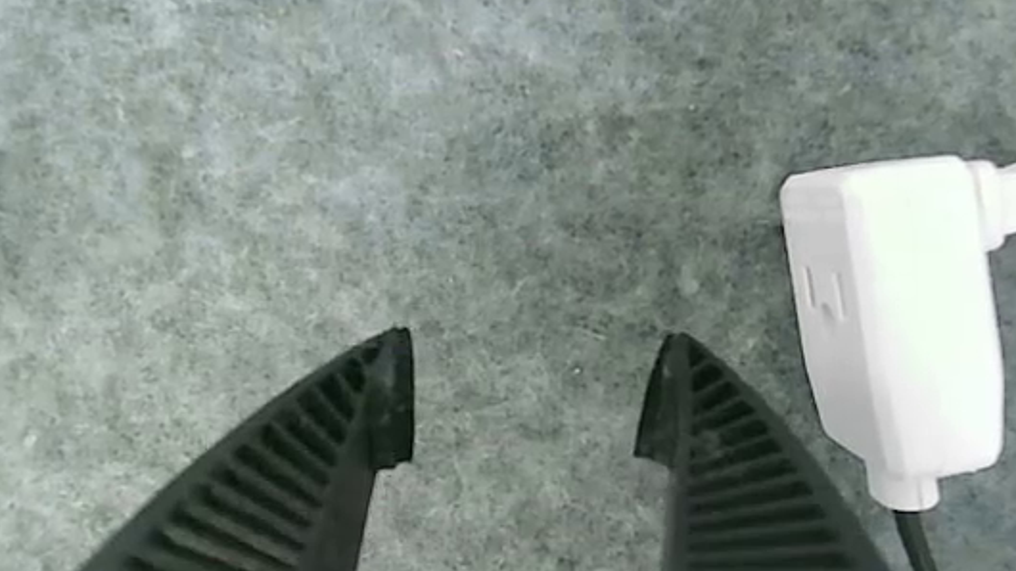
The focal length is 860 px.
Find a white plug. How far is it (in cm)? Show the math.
Position in the image: (892, 238)
Edges: (930, 158), (930, 506)
Size in the image = 506 - 158 = 348 px
Real size ~ 5.8 cm
Distance from the camera = focal length * real size / size in the image = 860 * 5.8 / 348 = 14.3 cm
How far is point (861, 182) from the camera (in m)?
0.133
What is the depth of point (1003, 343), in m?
0.163
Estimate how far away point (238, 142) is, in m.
0.160
